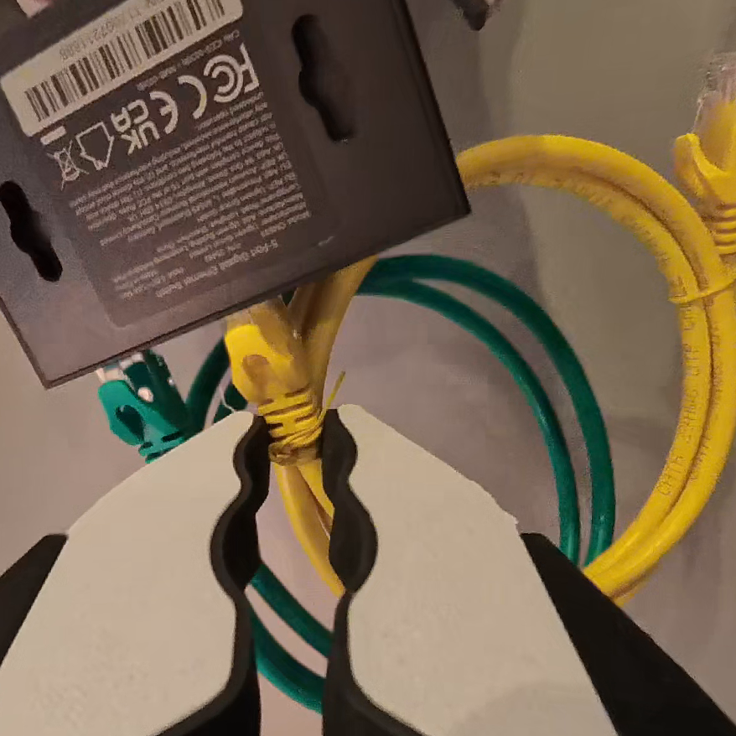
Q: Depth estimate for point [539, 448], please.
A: 10.3 inches
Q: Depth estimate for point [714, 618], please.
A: 10.2 inches
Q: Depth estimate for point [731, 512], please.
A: 10.0 inches
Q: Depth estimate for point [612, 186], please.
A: 5.8 inches
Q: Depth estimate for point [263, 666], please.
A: 5.9 inches
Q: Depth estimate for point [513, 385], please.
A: 10.2 inches
